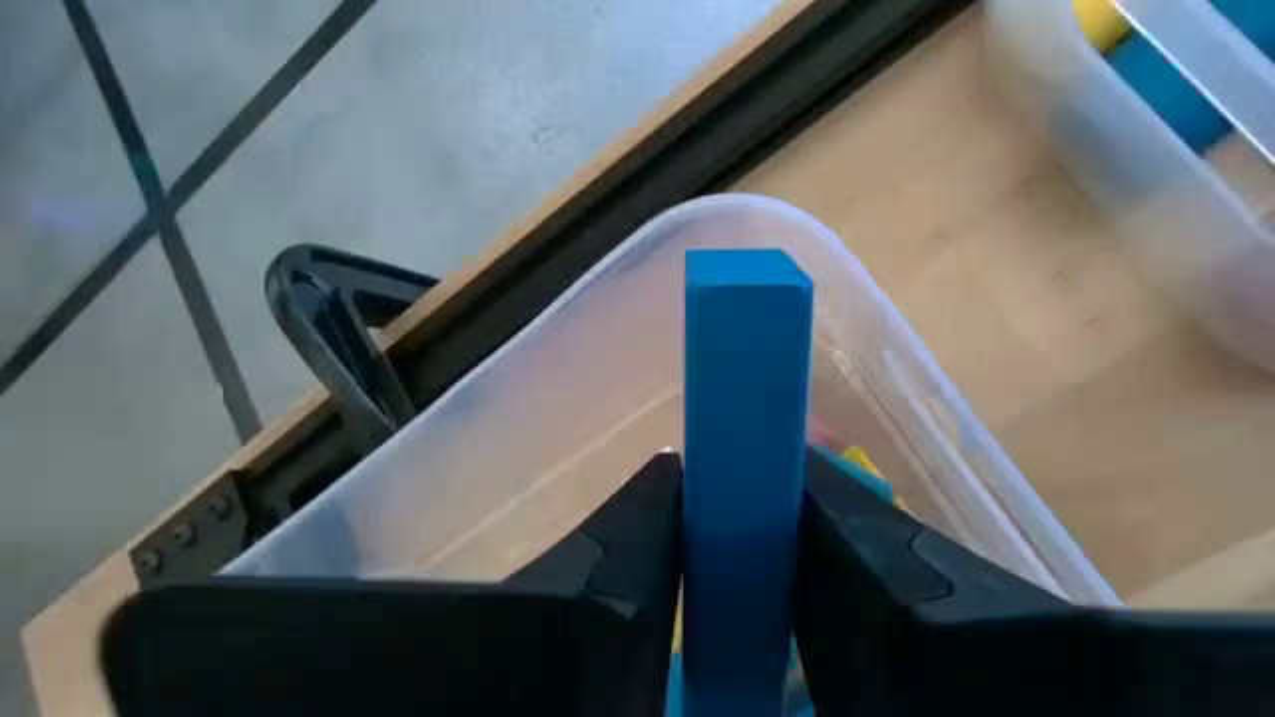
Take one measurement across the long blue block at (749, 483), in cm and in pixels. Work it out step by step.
True span ≈ 1.4 cm
Endpoints: (685, 481), (804, 486)
Span in pixels = √((804 − 685)² + (486 − 481)²) = 119 px
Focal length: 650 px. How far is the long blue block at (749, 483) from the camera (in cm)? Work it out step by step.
Distance from the camera = focal length × true span ÷ span in pixels = 650 × 1.4 ÷ 119 = 7.6 cm
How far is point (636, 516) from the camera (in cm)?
7.5
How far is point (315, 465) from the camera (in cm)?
22.4
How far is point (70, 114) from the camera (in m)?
1.773
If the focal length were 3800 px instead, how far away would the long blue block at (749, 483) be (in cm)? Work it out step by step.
Distance from the camera = focal length × true span ÷ span in pixels = 3800 × 1.4 ÷ 119 = 44.7 cm
